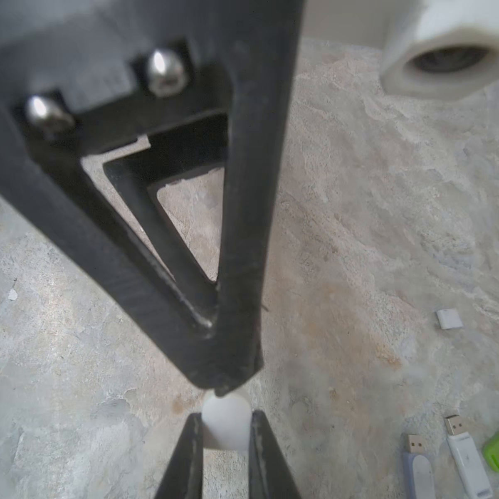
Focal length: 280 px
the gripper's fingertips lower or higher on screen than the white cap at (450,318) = lower
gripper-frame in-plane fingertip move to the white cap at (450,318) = 0.207 metres to the right and 0.070 metres down
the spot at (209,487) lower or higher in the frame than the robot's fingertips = lower
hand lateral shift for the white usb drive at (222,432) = 0.001 metres to the left
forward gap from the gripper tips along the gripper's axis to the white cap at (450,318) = 0.150 metres
